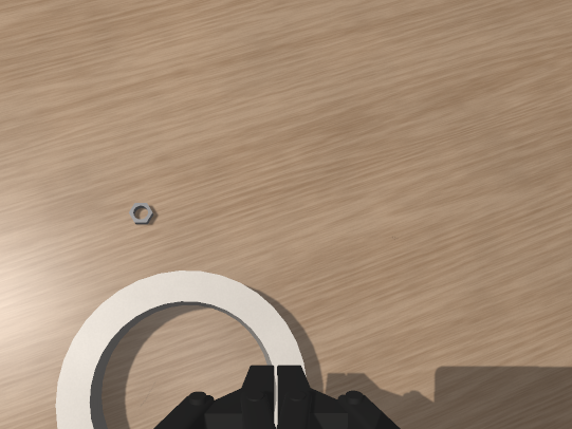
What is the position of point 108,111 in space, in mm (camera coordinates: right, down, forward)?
(-89, -51, 268)

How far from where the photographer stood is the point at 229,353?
0.25m

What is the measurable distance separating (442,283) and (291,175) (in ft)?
0.30

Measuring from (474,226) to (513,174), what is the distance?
1.47 inches

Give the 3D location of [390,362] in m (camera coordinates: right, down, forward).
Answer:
(0.050, 0.071, 0.257)

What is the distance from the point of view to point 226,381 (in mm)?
245

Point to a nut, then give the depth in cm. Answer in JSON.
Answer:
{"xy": [146, 219], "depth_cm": 25.3}

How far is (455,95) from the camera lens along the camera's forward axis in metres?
0.30

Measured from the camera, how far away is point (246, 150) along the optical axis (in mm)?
273

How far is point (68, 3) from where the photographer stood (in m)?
0.28

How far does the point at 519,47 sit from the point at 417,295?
0.15 meters

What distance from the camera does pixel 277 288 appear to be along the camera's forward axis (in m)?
0.26

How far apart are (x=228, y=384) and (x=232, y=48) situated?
0.17m

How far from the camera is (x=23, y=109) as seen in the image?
262 mm

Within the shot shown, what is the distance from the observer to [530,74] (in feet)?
1.00
